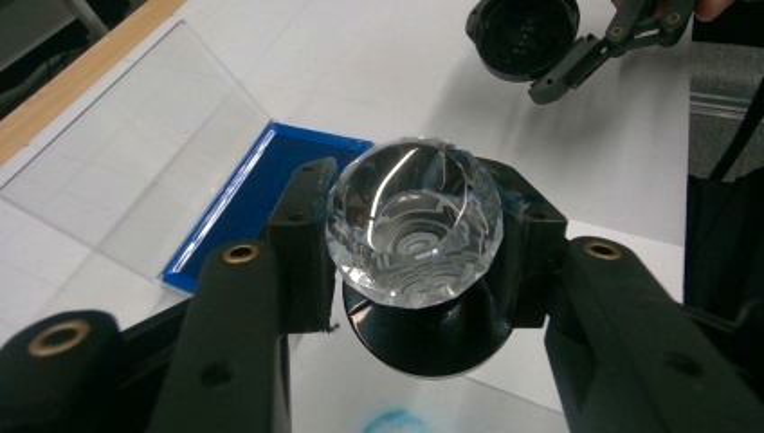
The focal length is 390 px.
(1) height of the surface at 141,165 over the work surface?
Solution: 4.2 cm.
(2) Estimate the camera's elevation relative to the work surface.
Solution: 20.6 cm.
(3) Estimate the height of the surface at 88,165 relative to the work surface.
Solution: 6.8 cm.
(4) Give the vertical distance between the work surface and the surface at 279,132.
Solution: 1.5 cm.
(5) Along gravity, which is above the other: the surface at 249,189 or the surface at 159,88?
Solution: The surface at 159,88.
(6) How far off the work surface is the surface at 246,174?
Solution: 1.5 cm.
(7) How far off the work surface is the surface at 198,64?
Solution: 6.8 cm.
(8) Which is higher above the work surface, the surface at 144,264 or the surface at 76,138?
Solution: The surface at 76,138.
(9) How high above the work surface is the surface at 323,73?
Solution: 0.0 cm.
